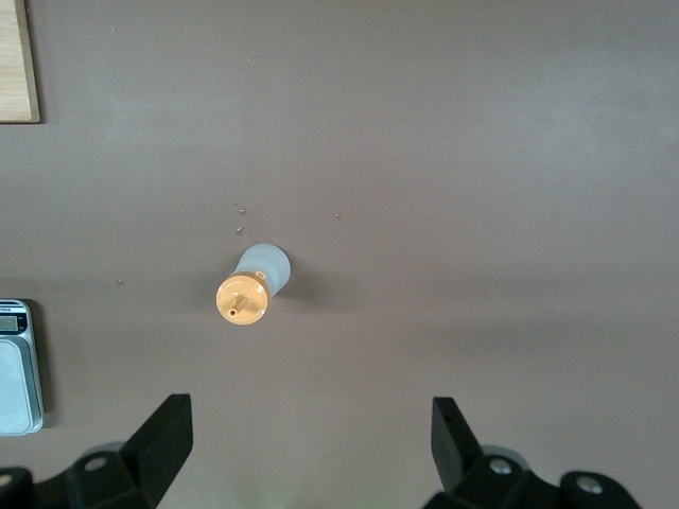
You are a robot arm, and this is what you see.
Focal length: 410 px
Let me know the depth of point (x=457, y=77).
A. 24.9 centimeters
B. 52.9 centimeters
B.
Measure point (x=457, y=77) to point (x=359, y=104), straight line.
A. 1.6 centimeters
B. 6.5 centimeters
C. 3.2 centimeters
D. 13.2 centimeters
D.
Looking at this photo, what's the depth of point (x=619, y=290)?
A. 58.2 centimeters
B. 32.0 centimeters
A.
